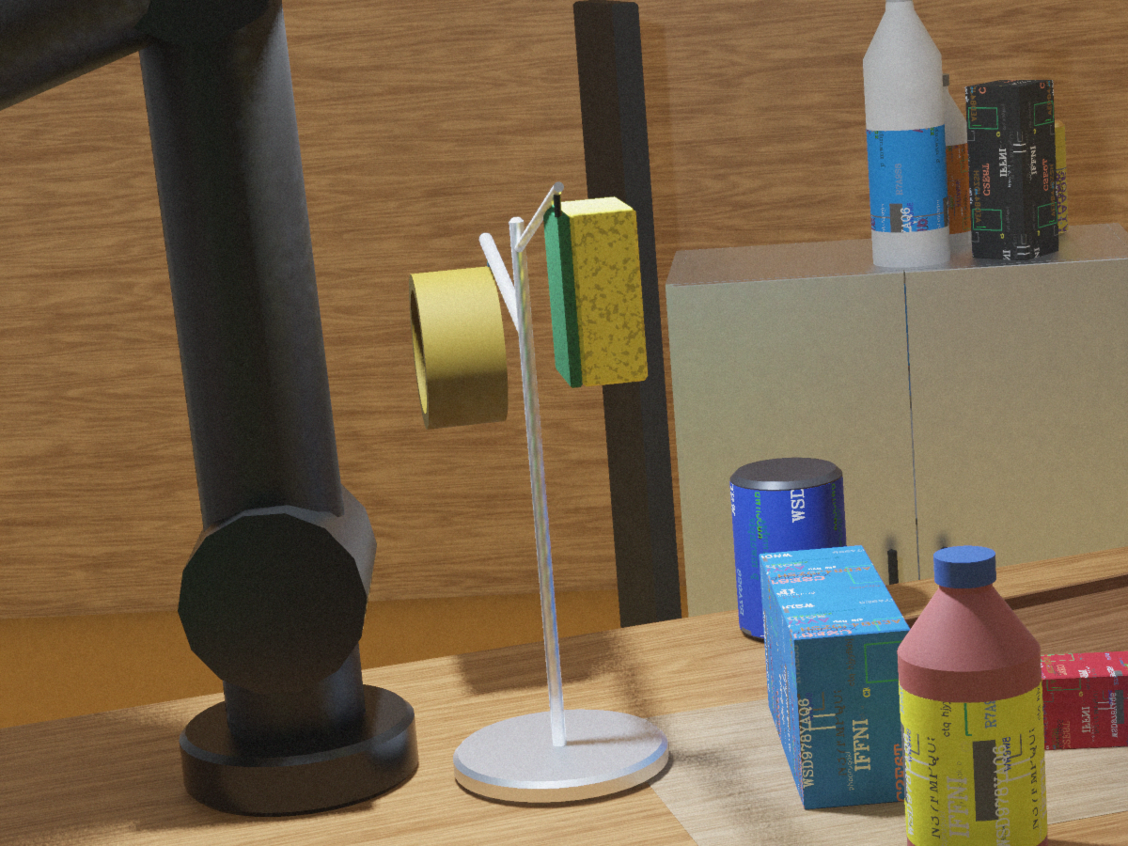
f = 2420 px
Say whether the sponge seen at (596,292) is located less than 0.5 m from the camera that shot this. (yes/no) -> no
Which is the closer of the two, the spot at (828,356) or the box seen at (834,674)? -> box seen at (834,674)
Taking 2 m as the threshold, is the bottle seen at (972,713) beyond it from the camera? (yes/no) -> no
